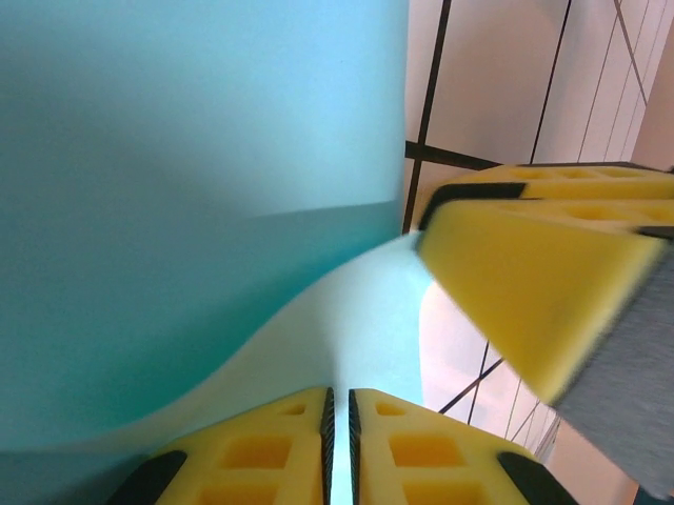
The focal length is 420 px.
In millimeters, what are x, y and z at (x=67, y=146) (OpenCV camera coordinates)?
(-30, -12, 47)

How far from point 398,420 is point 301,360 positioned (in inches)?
0.97

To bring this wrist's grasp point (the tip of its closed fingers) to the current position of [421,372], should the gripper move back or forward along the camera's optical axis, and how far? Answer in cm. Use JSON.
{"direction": "forward", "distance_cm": 5.2}

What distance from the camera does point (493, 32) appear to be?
4.77 inches

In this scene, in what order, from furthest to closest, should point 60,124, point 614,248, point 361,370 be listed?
point 361,370
point 614,248
point 60,124

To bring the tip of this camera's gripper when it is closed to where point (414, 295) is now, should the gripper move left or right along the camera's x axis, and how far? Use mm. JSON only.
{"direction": "right", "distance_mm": 22}

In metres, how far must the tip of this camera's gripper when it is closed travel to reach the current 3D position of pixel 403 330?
0.036

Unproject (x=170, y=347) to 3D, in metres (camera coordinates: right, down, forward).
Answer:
(-0.025, 0.014, 0.064)

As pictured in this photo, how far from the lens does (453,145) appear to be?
120 millimetres

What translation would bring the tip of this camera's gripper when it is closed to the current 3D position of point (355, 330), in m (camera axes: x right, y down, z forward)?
(0.004, -0.016, 0.008)

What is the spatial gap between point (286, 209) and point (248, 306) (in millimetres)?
19

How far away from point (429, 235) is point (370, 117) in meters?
0.029

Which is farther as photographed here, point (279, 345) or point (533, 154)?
point (533, 154)

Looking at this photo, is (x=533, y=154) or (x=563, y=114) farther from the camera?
(x=563, y=114)

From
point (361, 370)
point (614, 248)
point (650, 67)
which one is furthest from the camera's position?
point (650, 67)

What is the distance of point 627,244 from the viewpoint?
65 mm

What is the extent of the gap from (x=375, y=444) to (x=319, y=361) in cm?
3.0

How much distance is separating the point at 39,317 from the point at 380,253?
7.1 centimetres

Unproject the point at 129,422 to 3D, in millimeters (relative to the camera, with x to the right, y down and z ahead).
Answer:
(-31, 25, 62)

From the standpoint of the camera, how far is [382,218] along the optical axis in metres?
0.100

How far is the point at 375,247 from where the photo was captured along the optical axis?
101mm

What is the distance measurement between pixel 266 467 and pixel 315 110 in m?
0.061

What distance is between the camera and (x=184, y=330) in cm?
6.5

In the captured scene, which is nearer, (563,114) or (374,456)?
(374,456)

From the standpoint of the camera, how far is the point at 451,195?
4.01 inches

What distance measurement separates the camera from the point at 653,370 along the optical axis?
0.070 metres

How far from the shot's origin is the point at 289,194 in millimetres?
75
